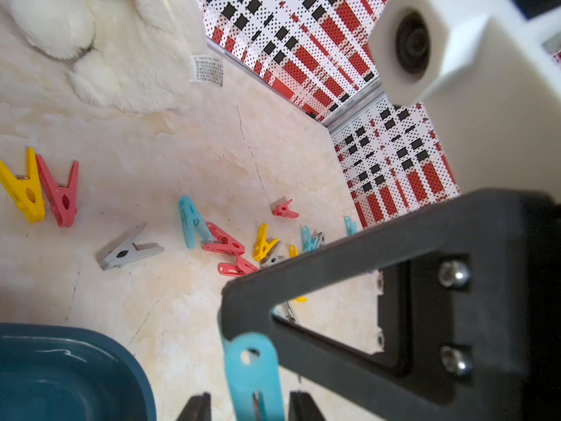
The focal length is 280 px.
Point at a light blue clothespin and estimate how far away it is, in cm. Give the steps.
Position in the image: (250, 354)
Opposite edges: (237, 420), (283, 413)
Span in pixels = √((283 - 237)² + (420 - 413)²) = 47 px
Real span ≈ 1.4 cm
Distance from the camera = focal length × real span / span in pixels = 280 × 1.4 / 47 = 8.3 cm
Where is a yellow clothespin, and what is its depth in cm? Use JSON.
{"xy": [23, 189], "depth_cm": 20.0}
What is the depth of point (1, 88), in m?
0.224
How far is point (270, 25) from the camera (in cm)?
54.4
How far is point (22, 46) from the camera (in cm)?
24.9
